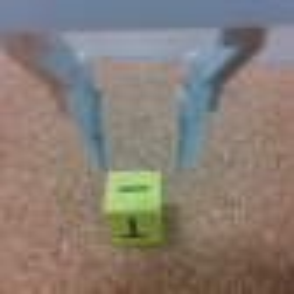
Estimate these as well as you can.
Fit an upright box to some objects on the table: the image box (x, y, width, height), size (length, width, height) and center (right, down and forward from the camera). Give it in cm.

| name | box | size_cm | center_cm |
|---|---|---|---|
| yellow-green cube | [105, 172, 56, 73] | [3.5, 3.3, 3.7] | [-0.8, 4.1, 24.1] |

